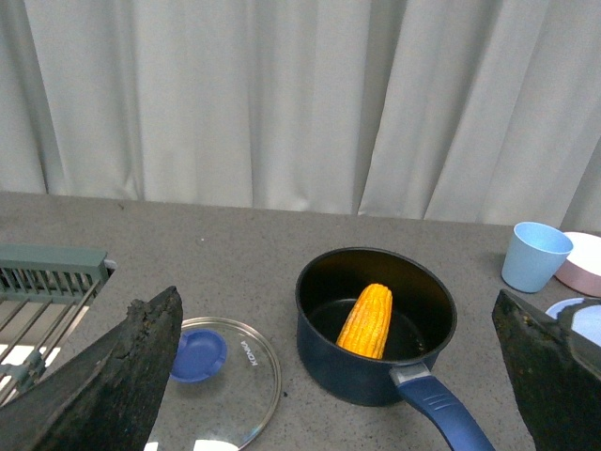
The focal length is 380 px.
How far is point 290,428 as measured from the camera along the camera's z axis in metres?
0.363

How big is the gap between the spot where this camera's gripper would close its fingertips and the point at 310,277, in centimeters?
34.3

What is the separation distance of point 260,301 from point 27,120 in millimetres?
530

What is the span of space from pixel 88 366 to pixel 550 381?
92 mm

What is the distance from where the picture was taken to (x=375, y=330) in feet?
1.307

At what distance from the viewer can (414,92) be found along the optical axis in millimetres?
574

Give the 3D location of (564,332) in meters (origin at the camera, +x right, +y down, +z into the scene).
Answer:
(0.057, 0.022, 0.079)

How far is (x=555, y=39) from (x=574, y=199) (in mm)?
300

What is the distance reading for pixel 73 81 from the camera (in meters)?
0.585

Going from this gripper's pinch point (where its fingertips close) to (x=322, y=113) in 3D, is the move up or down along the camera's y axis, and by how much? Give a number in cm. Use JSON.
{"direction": "up", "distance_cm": 20.8}

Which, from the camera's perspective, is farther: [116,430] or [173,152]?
[173,152]

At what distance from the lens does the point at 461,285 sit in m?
0.566

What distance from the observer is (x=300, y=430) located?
0.363 metres

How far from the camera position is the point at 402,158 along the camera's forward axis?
640mm

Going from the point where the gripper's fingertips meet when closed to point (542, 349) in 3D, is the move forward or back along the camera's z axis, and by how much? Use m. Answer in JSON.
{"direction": "back", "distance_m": 0.021}

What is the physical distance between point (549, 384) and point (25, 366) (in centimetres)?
52.6

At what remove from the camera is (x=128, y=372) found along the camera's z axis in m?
0.073

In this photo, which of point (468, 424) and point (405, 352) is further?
point (405, 352)

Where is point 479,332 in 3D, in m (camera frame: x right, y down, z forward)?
(0.234, 0.131, 0.486)

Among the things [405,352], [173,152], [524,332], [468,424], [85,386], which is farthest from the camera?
[173,152]

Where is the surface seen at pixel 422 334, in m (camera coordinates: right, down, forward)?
(0.147, 0.125, 0.451)

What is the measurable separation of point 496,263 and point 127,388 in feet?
2.132

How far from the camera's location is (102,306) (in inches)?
19.29

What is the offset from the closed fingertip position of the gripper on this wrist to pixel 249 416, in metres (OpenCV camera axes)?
(-0.061, 0.166, 0.270)

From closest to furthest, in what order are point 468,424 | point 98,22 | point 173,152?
point 468,424 < point 98,22 < point 173,152

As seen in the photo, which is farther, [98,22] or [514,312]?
[98,22]

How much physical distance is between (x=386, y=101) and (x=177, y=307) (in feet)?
1.822
